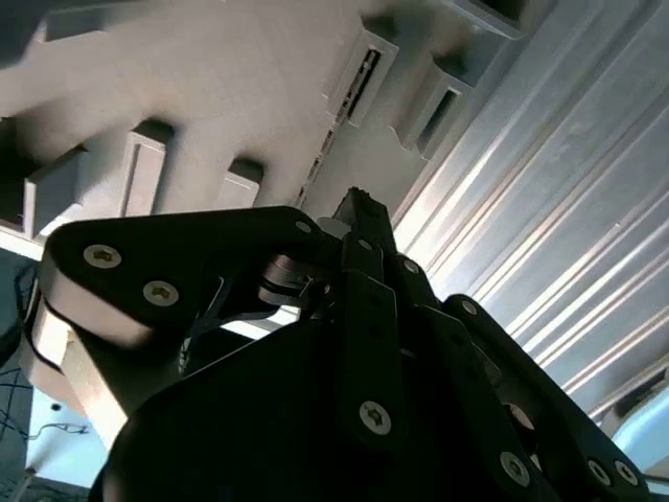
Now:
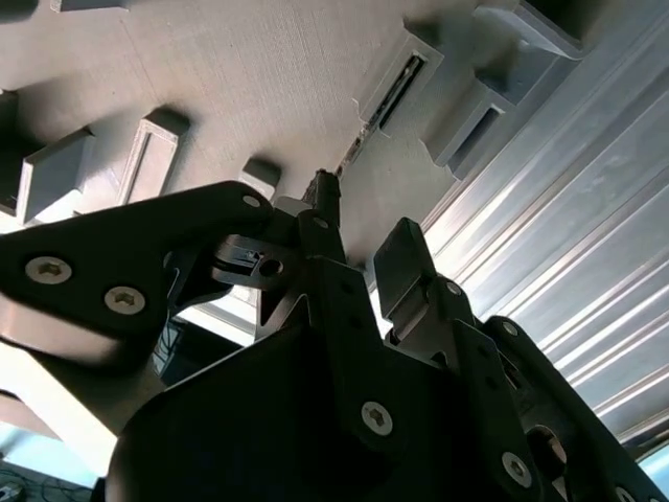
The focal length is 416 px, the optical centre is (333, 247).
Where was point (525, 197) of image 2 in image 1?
[496, 170]
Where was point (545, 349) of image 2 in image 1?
[535, 315]
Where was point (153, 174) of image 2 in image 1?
[145, 182]
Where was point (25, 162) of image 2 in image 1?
[27, 182]
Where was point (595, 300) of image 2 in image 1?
[577, 263]
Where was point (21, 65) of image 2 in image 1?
[15, 93]
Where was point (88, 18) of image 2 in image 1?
[71, 44]
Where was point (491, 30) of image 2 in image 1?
[444, 17]
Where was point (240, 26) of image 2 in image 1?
[211, 37]
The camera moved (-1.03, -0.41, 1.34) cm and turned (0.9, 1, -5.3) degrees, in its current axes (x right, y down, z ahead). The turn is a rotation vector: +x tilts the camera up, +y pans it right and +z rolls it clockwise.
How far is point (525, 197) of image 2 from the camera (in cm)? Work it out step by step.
Match in image 1: (496, 170)
Lens distortion: small
With the camera's turn undone = (496, 170) rotated by (-0.9, -1, 5.3) degrees = (493, 192)
Parallax in x = 493 - 525 = -32 px
Pixels from centre = 493 - 333 = 160 px
Depth = (focal length · move right - pixels from centre · move ahead) / parallax = (416 · (-1.03) - 160 · 1.34) / (-32) = (-428.48 - 214.4) / (-32) = -642.88 / (-32) = 20.1 cm
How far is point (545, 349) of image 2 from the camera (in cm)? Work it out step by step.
Match in image 1: (535, 315)
Lens distortion: small
With the camera's turn undone = (535, 315) rotated by (-0.9, -1, 5.3) degrees = (519, 339)
Parallax in x = 519 - 545 = -26 px
Pixels from centre = 519 - 333 = 186 px
Depth = (focal length · move right - pixels from centre · move ahead) / parallax = (416 · (-1.03) - 186 · 1.34) / (-26) = (-428.48 - 249.24) / (-26) = -677.72 / (-26) = 26.1 cm
